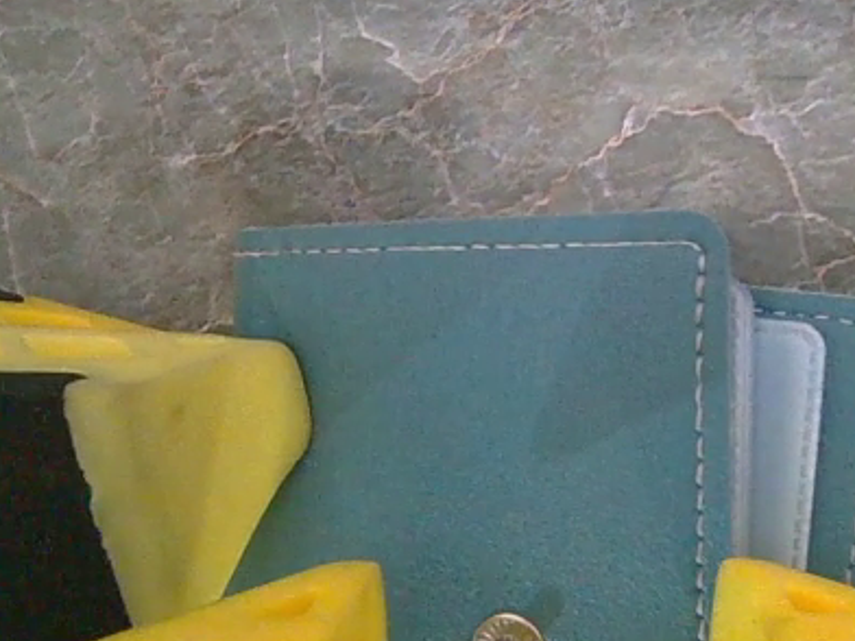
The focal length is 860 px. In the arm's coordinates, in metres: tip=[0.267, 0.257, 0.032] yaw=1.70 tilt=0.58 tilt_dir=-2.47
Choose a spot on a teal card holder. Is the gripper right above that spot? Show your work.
Teal card holder: at (498, 419)
Where the gripper would land: (566, 583)
Error right in the image ≈ -0.009 m
Error up in the image ≈ 0.018 m
Image right, in the arm's axes = (cos(yaw), sin(yaw)) = (cos(1.70), sin(1.70)) = (-0.129, 0.992)
Image up, in the arm's axes = (-sin(yaw), cos(yaw)) = (-0.992, -0.129)
Move = error right * image right + error up * image up = -0.009 * (-0.129, 0.992) + 0.018 * (-0.992, -0.129) = (-0.017, -0.011) m
Target = tip + move = (0.267, 0.257) + (-0.017, -0.011) = (0.250, 0.246) m
Distance to move = sqrt((-0.017)^2 + (-0.011)^2) = 0.02025 m
Lined up (within 0.02 m)? 0.02025 >= 0.02, so no
